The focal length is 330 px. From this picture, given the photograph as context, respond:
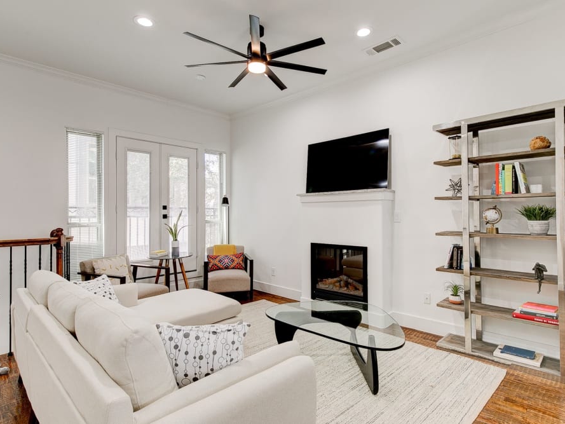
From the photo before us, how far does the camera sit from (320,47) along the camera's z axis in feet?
11.2

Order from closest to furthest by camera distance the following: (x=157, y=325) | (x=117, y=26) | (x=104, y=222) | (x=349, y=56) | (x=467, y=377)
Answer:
(x=157, y=325)
(x=467, y=377)
(x=117, y=26)
(x=349, y=56)
(x=104, y=222)

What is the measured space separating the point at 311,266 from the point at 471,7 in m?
3.09

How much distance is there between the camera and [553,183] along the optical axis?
8.86 feet

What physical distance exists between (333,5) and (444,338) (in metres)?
3.16

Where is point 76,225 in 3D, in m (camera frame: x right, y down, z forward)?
(-2.60, 0.17, 4.24)

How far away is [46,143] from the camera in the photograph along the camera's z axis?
3973 millimetres

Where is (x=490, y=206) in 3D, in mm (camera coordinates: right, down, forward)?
(1940, -47, 3029)

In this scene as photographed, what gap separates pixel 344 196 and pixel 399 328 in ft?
6.18

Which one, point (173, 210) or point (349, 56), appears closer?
point (349, 56)

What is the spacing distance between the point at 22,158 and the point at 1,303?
161cm

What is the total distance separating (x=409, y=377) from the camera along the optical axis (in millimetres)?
2492

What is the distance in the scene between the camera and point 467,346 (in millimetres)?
2854

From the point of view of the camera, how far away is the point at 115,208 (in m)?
4.52

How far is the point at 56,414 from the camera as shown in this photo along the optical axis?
4.39ft

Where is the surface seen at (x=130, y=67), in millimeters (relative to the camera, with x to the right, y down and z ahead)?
(-1787, -1700, 3936)

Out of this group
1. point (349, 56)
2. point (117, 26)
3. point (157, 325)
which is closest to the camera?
point (157, 325)

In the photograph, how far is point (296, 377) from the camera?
4.49 ft

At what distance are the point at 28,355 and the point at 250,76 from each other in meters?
3.54

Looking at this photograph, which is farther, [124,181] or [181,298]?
[124,181]

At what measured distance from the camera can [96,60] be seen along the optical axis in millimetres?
3747

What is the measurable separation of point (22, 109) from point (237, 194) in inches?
119

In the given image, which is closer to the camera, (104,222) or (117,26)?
(117,26)
